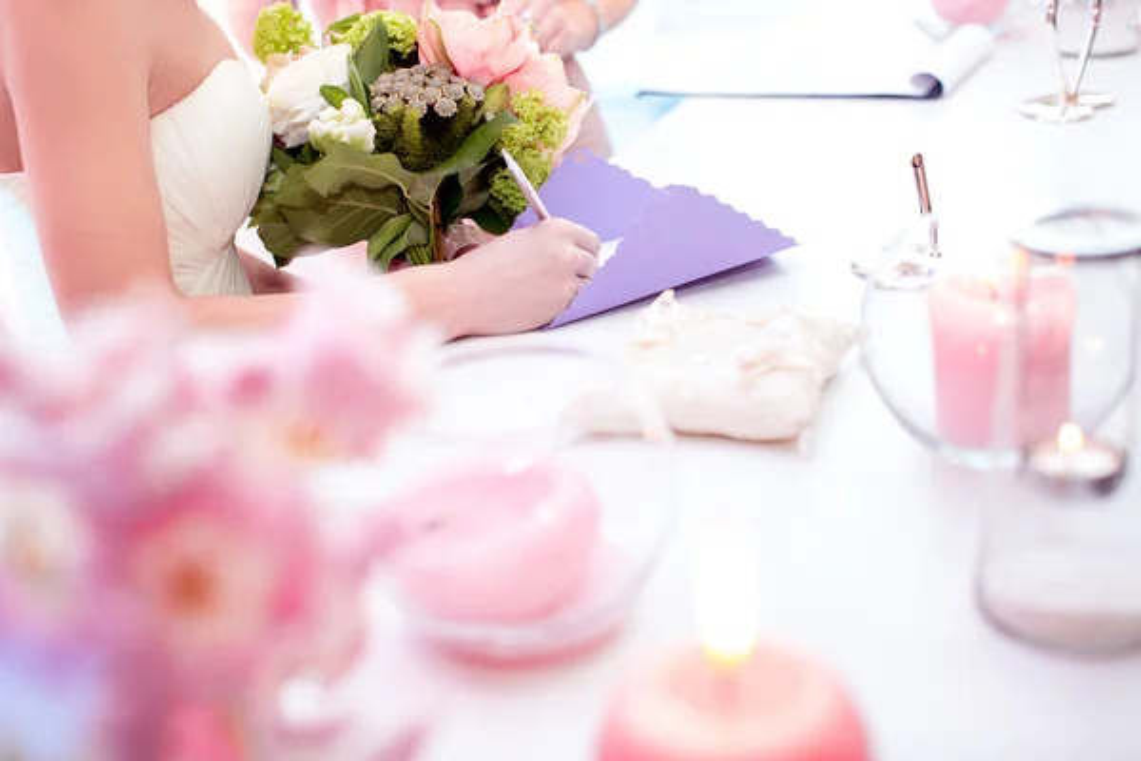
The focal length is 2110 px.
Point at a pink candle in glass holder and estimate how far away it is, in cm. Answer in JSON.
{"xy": [497, 541], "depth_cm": 88.5}
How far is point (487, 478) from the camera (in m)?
0.907
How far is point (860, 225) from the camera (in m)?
1.421
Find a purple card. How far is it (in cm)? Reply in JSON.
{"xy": [649, 233], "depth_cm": 126.0}
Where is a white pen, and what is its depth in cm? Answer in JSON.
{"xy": [525, 187], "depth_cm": 128.0}
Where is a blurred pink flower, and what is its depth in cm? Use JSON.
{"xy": [223, 573], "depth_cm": 66.4}
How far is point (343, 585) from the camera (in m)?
0.688
